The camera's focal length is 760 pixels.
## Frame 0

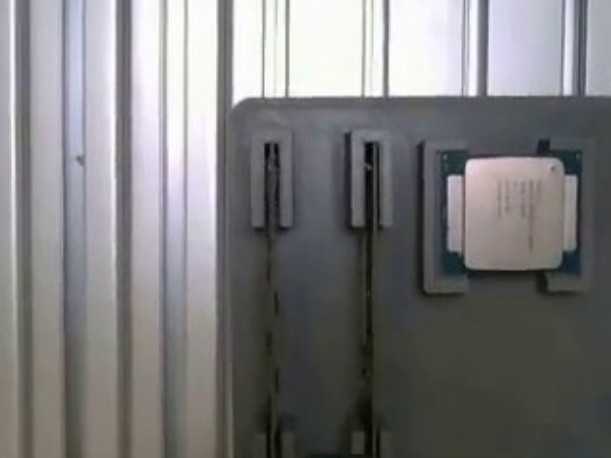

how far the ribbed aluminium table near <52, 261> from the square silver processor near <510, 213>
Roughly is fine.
~18 cm
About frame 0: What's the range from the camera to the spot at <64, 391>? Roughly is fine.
~30 cm
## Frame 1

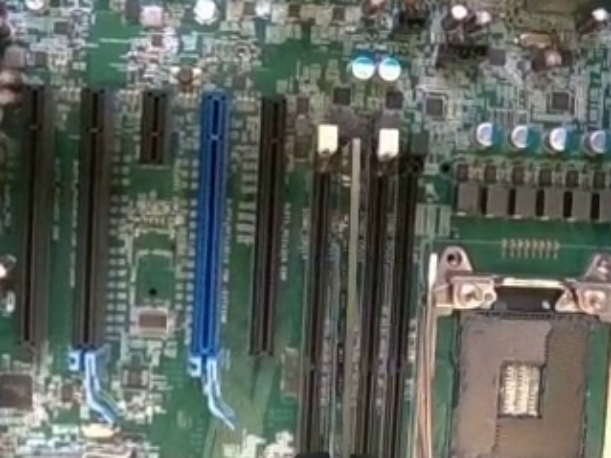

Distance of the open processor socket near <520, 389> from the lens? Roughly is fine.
~28 cm
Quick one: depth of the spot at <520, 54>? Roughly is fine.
~28 cm
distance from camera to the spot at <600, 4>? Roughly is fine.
~28 cm
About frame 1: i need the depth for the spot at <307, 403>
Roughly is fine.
~27 cm
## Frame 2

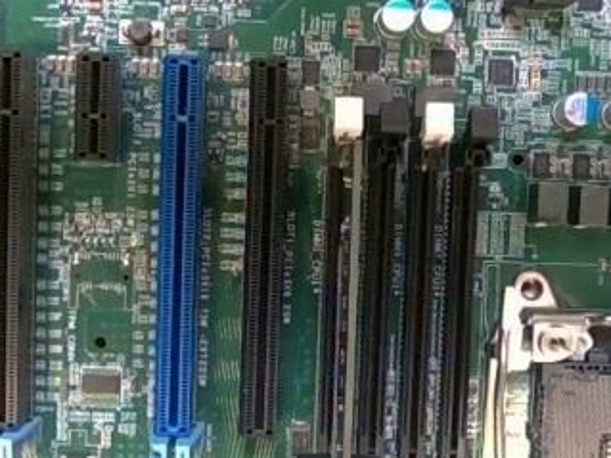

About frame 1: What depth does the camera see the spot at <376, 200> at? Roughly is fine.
~27 cm
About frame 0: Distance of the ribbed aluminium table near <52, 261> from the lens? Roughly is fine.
~30 cm
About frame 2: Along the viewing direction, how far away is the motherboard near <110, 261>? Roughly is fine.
~19 cm
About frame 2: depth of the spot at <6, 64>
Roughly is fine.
~18 cm
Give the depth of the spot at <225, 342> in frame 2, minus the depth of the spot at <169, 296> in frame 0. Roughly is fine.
-12 cm
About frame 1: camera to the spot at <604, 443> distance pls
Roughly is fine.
~28 cm
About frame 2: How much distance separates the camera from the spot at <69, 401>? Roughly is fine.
~19 cm
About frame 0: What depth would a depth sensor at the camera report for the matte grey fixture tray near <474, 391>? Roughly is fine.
~30 cm
